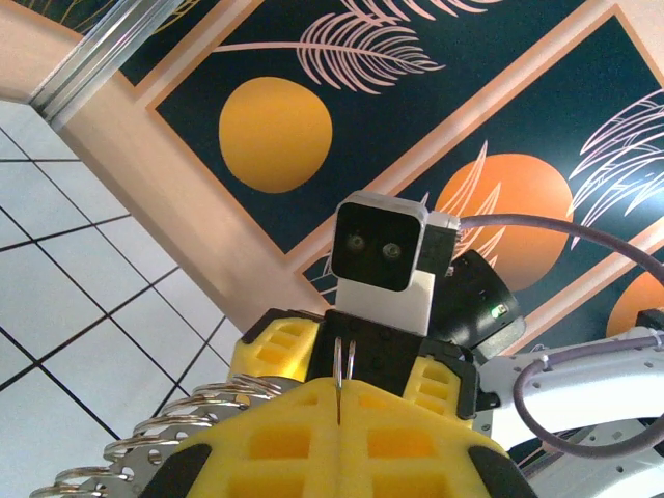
Q1. What is the distance between the camera and the spot at pixel (357, 189)?
A1. About 66.1 centimeters.

Q2. Tell me how far into the scene the spot at pixel (514, 137) sits, measured from the camera.
A2. About 63.7 centimeters.

Q3. Please give distance of the spot at pixel (357, 189) from the spot at pixel (298, 268).
A3. About 16.4 centimeters.

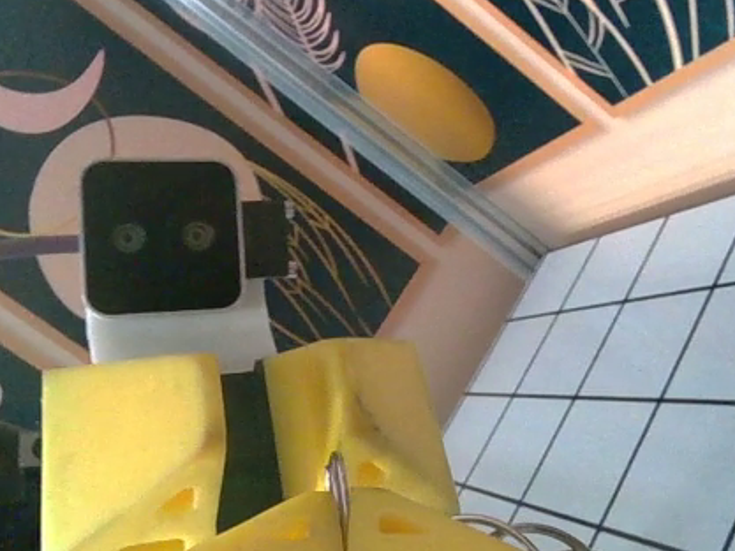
Q4. What is the distance between the camera and the spot at pixel (332, 183)?
A4. About 83.6 centimeters.

Q5. Tell me how far into the scene the spot at pixel (608, 108) sits, measured from the camera.
A5. About 62.0 centimeters.

Q6. Please give distance of the spot at pixel (332, 183) from the spot at pixel (145, 87).
A6. About 24.2 centimeters.

